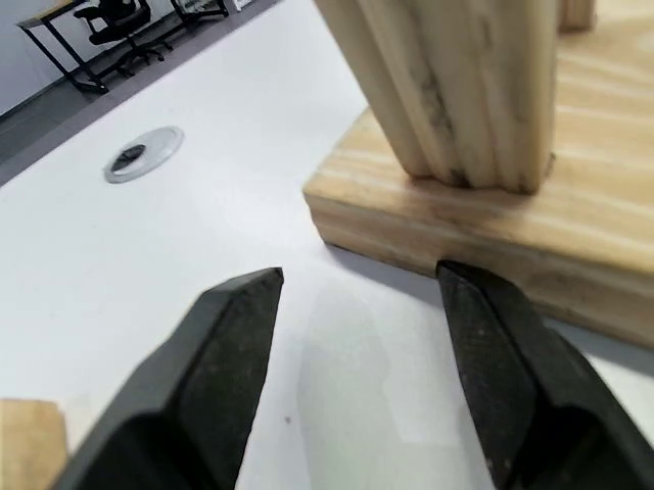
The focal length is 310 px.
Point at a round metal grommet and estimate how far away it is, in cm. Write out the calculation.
Position in the image: (143, 155)
Edges: (104, 177), (182, 132)
Apparent size = √((182 − 104)² + (177 − 132)²) = 90 px
True size ≈ 7.1 cm
Distance = focal length × true size / apparent size = 310 × 7.1 / 90 = 24.5 cm
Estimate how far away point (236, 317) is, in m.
0.068
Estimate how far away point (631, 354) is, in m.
0.084
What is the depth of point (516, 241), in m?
0.079
